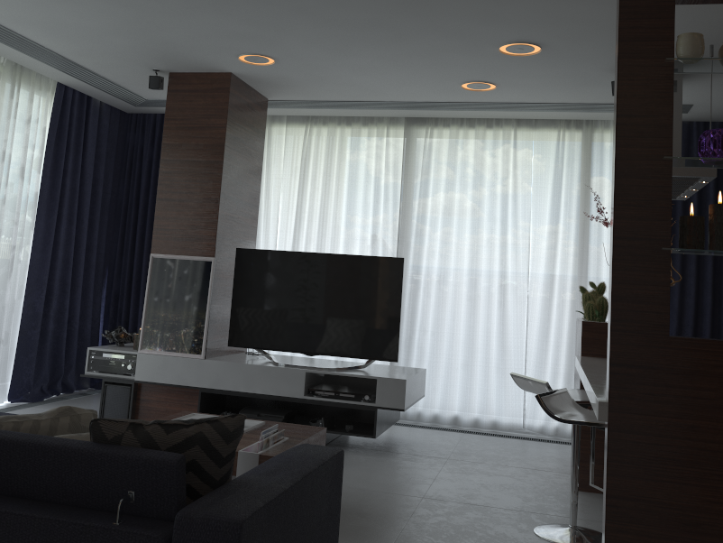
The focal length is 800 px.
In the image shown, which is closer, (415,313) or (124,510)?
(124,510)

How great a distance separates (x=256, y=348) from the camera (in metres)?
5.68

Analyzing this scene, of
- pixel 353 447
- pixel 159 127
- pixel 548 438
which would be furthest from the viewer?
pixel 159 127

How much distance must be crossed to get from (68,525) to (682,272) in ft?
17.5

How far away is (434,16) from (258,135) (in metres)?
2.41

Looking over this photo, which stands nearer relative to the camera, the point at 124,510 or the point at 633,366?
the point at 124,510

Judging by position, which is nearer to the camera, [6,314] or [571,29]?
[571,29]

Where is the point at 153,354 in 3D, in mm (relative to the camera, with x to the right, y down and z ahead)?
(-1455, 572, 5639)

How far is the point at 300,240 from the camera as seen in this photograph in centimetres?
707

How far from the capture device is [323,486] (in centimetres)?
264

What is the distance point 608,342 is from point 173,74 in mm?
4174

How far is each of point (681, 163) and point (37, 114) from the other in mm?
5124

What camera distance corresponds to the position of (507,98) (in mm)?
5908

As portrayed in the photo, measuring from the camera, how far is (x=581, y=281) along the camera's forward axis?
21.1 feet

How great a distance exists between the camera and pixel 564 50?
467 centimetres

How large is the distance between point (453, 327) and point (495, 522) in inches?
111

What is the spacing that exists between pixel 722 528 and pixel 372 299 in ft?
10.6

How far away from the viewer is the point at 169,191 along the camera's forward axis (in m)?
5.72

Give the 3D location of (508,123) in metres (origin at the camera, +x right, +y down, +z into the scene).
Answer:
(1.24, -1.24, 6.62)

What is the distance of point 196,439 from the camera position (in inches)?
86.7

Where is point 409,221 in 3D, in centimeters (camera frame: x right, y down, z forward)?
(41, -43, 683)

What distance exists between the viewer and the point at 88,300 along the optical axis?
23.1 ft

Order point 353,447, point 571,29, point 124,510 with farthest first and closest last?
point 353,447 → point 571,29 → point 124,510
